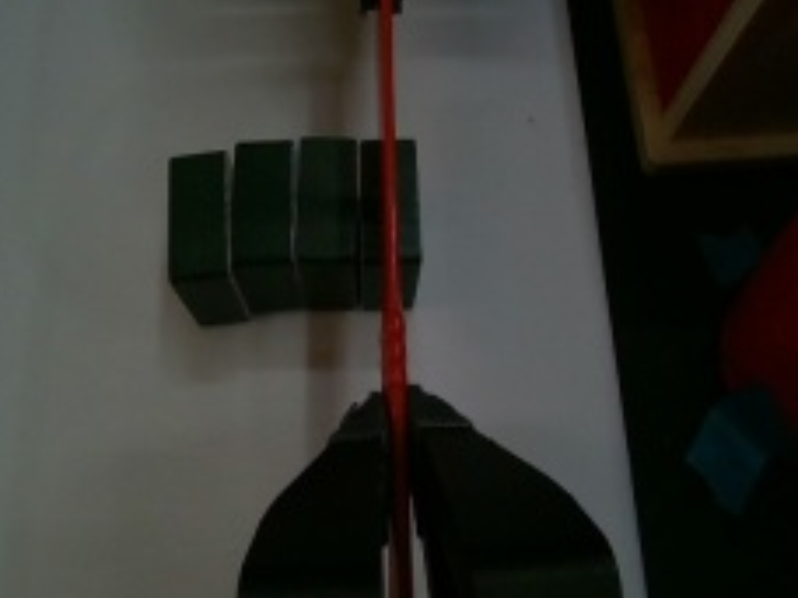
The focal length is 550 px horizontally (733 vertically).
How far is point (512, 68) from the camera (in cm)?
25.2
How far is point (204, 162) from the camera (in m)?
0.195
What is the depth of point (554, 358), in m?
0.221
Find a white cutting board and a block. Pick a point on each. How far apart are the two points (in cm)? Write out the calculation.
White cutting board: at (99, 466), depth ≈ 20.9 cm
Block: at (201, 274), depth ≈ 18.7 cm
Difference across the image ≈ 7.0 cm
Depth difference = 20.9 − 18.7 = 2.2 cm
Straight-line distance = √(difference across the image² + depth difference²) = √(7.0² + 2.2²) = 7.3 cm
